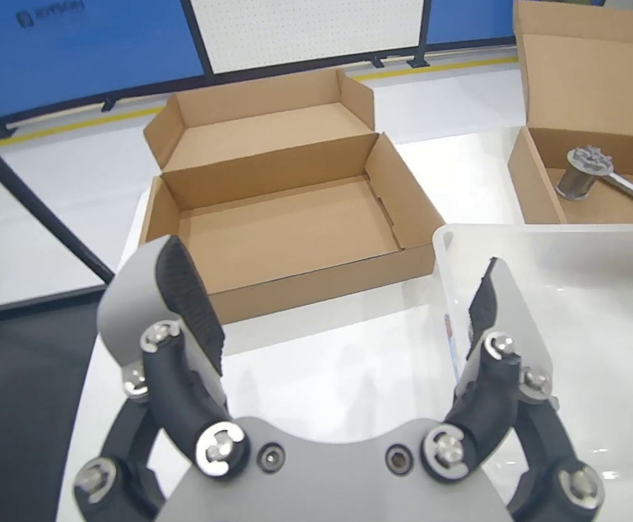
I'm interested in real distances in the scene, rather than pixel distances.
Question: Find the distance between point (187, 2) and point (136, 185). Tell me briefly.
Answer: About 42.9 inches, straight-line.

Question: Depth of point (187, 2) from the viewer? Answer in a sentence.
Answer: I'd estimate 61.5 inches.

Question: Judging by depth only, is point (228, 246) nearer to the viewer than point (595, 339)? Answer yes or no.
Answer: No.

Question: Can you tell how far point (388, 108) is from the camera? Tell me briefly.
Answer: Looks like 65.6 inches.

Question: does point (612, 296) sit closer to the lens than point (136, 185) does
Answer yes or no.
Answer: Yes.

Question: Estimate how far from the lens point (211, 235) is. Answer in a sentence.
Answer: It's 17.5 inches away.

